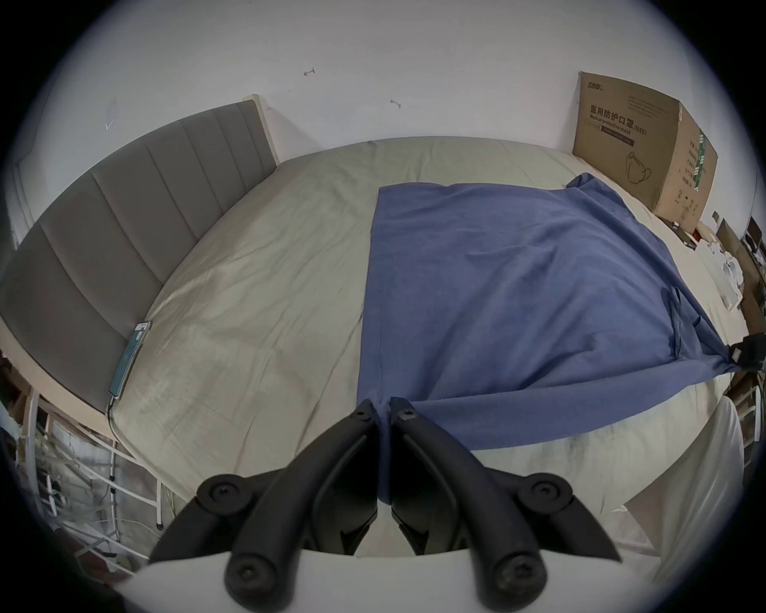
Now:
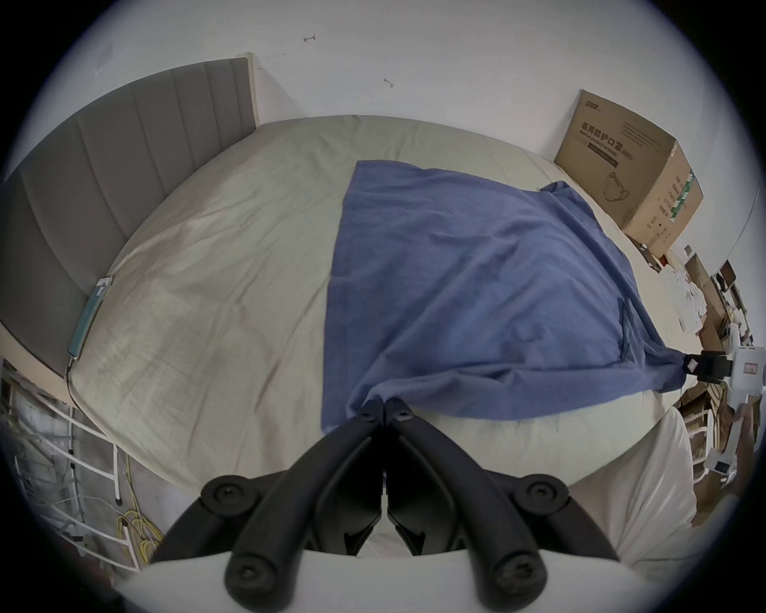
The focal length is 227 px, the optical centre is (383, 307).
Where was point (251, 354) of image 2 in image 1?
[290, 397]
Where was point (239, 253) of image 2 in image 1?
[272, 295]
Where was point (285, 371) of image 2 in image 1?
[325, 414]
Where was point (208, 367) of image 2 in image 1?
[248, 411]
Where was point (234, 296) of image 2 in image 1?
[270, 340]
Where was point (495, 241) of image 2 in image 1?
[532, 250]
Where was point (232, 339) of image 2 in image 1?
[271, 383]
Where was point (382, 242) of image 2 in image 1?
[414, 270]
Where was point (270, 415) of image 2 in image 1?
hidden
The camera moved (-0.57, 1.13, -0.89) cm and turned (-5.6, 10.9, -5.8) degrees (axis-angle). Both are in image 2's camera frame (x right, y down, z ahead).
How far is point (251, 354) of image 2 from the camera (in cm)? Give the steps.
Match in image 1: (290, 397)
Lens distortion: too large to triangulate
Depth by eye: about 17.7 cm
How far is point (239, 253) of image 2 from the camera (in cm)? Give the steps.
Match in image 1: (272, 295)
Lens distortion: too large to triangulate
Depth by eye: about 24.2 cm
